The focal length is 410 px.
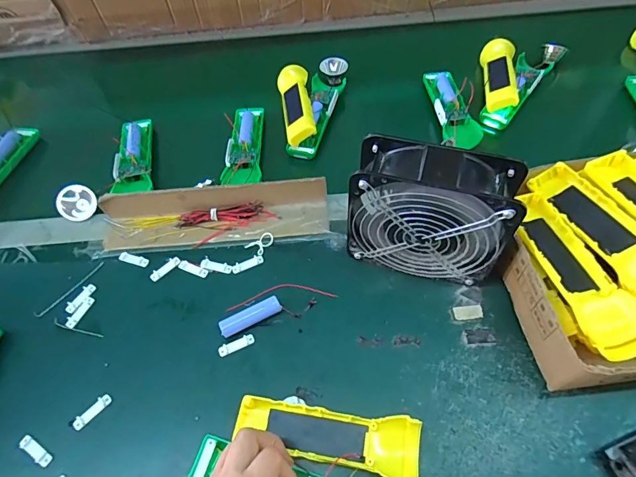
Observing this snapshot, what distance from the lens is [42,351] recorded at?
433 millimetres

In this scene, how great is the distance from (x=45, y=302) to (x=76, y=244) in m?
0.080

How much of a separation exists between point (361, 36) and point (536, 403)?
75.3 centimetres

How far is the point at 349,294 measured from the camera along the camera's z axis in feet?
1.487

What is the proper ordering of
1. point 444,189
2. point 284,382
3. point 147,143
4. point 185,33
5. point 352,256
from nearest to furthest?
point 444,189 → point 284,382 → point 352,256 → point 147,143 → point 185,33

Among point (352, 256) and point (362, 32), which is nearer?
point (352, 256)

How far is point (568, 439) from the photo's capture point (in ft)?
1.197

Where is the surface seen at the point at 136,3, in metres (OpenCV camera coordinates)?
(-0.330, -0.426, 0.738)

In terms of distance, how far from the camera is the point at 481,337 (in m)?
0.417

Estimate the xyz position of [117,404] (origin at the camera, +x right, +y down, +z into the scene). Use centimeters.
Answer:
(-19.9, 16.6, 40.4)

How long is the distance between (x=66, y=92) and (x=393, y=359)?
2.933 feet

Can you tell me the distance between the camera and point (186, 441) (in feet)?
1.257

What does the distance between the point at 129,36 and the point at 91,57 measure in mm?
105

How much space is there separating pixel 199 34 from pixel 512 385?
79.2 centimetres

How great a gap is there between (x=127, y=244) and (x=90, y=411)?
0.644 ft

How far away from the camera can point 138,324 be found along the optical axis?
1.458ft

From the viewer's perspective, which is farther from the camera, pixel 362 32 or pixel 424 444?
pixel 362 32

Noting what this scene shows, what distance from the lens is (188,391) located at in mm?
408

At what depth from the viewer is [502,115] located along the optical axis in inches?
23.79

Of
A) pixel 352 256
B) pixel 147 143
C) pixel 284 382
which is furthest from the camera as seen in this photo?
pixel 147 143

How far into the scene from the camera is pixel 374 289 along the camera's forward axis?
17.95 inches

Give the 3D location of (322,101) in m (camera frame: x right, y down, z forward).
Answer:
(0.007, -0.206, 0.611)
